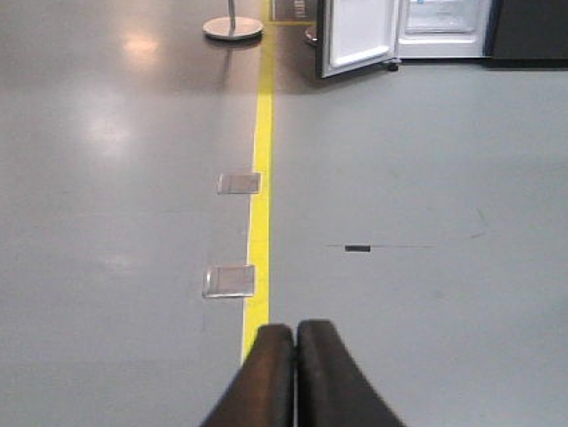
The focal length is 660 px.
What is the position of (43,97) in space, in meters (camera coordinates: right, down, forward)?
(-0.873, -0.423, 2.417)

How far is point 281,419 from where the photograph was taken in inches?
3.44

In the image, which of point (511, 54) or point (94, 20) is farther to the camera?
point (94, 20)

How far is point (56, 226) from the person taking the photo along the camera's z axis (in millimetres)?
1719

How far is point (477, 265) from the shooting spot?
1559 millimetres

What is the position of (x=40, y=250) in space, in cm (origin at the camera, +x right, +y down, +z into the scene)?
(-59.4, 9.1, 163.4)

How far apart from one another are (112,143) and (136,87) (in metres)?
0.446

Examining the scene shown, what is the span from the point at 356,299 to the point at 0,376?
2.411 ft

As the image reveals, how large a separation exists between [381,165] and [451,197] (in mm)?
247

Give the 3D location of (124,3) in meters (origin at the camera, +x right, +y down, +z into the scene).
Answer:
(-0.819, -1.083, 3.412)

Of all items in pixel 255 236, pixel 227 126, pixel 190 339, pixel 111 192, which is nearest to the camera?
pixel 190 339

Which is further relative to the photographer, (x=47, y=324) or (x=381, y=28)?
(x=381, y=28)

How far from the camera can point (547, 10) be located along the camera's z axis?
8.116 ft

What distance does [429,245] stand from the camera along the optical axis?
1628 millimetres

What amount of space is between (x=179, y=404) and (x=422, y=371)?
467 mm

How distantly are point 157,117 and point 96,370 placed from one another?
115.8 cm

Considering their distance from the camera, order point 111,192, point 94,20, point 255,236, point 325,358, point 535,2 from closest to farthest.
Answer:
point 325,358 → point 255,236 → point 111,192 → point 535,2 → point 94,20

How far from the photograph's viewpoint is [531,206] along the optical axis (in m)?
1.770

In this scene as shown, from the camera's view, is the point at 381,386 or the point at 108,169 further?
the point at 108,169

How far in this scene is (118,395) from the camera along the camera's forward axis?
1.248 m

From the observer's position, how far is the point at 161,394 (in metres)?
1.250

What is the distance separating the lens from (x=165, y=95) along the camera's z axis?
2.411 meters

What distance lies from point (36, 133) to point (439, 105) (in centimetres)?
136.3
